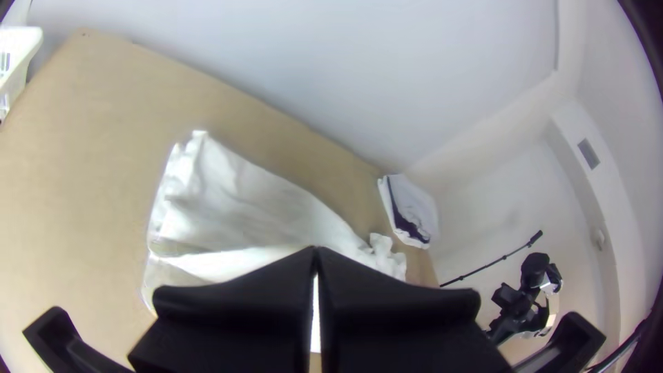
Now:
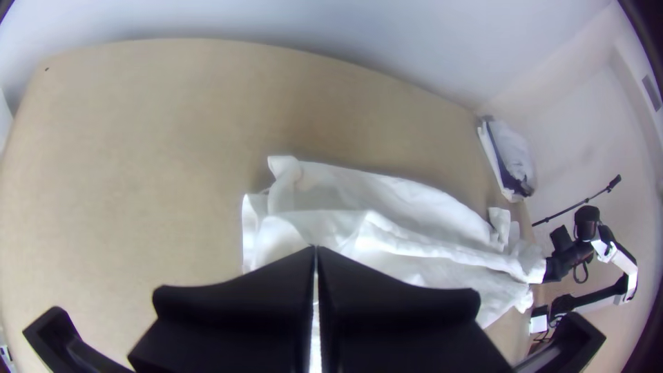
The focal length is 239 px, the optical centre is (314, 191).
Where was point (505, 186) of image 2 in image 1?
[397, 226]
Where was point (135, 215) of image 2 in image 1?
[117, 134]
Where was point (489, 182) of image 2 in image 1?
[378, 218]
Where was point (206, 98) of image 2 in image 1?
[172, 96]
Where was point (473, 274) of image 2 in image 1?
hidden
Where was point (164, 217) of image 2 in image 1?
[131, 141]
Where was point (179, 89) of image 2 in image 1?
[159, 86]
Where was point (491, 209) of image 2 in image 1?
[372, 234]
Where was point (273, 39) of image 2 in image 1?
[226, 82]
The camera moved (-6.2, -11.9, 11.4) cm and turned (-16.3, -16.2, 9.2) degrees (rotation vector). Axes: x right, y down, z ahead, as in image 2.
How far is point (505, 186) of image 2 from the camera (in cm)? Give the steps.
Same point in image 1: (397, 226)
Lens distortion: too large to triangulate
Depth ≈ 47.4 cm
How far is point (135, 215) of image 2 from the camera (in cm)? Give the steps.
Same point in image 1: (117, 134)
Lens distortion: too large to triangulate
Depth ≈ 13.5 cm
